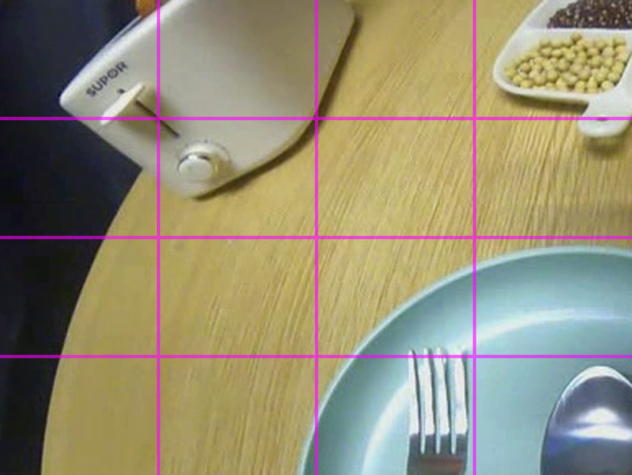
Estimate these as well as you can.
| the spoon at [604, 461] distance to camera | 134 millimeters |
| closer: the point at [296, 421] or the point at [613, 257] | The point at [613, 257] |
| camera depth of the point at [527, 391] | 180 millimeters |
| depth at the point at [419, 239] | 271 millimeters |
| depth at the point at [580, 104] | 268 millimeters |
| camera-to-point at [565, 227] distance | 224 millimeters |
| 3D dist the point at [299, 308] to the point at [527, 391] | 145 millimeters |
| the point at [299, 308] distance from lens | 295 millimeters |
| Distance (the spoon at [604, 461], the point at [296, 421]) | 159 millimeters |
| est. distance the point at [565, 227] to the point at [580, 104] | 96 millimeters |
